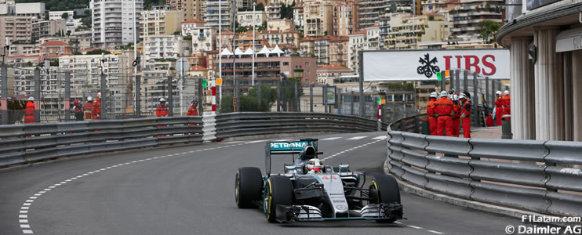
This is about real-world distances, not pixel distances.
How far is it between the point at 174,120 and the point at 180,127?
0.34m

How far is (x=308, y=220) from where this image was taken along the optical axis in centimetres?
1067

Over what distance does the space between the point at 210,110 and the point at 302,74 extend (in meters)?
18.8

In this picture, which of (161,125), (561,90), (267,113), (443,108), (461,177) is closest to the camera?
(461,177)

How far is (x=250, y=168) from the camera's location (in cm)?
1253

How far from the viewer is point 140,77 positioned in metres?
26.8

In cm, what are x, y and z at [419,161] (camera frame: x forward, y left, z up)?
(1486, -211, -73)

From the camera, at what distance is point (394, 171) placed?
16.9 metres

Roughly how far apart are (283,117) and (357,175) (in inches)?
888

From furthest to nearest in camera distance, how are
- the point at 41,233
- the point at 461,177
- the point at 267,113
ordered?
1. the point at 267,113
2. the point at 461,177
3. the point at 41,233

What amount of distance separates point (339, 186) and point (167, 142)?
651 inches

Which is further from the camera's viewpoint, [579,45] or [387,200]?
[579,45]

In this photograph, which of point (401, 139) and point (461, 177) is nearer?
point (461, 177)

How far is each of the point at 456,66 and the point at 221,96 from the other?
58.4 ft

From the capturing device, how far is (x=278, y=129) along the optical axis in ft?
111

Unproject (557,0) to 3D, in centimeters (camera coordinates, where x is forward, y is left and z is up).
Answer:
(1777, -525, 231)

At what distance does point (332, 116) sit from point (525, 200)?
27.7m

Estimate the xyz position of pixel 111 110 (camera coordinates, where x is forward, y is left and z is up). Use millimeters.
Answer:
(25516, 5075, 211)

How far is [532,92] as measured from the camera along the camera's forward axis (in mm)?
22109

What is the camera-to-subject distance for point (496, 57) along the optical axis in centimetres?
4731

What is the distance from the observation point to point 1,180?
55.5ft

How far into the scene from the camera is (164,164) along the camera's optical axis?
20406 mm
